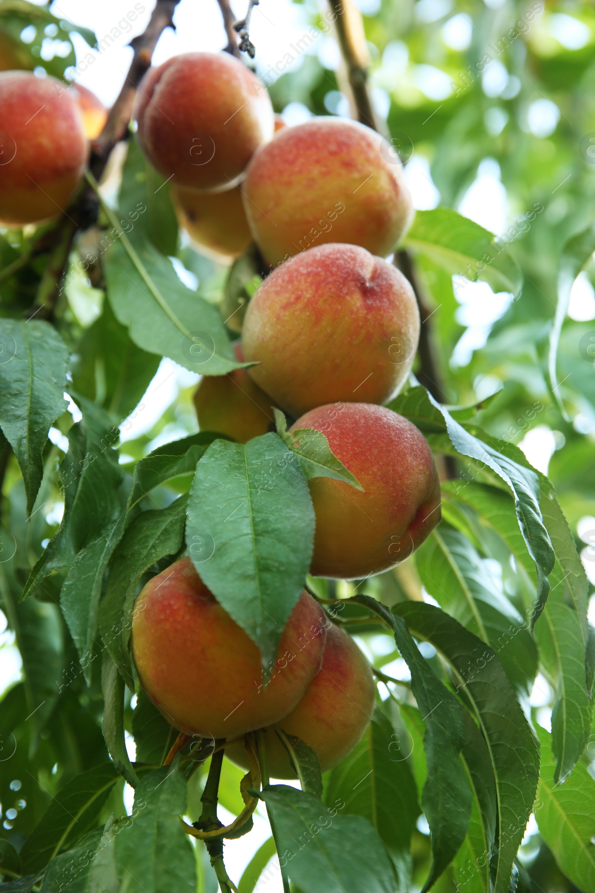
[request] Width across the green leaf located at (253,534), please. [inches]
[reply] About 1.8 in.
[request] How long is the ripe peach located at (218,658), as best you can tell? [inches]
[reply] About 2.7 in.
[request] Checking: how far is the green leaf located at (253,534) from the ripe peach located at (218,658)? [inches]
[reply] About 2.0 in.
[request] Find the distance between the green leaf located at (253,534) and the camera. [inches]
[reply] About 15.0 in.
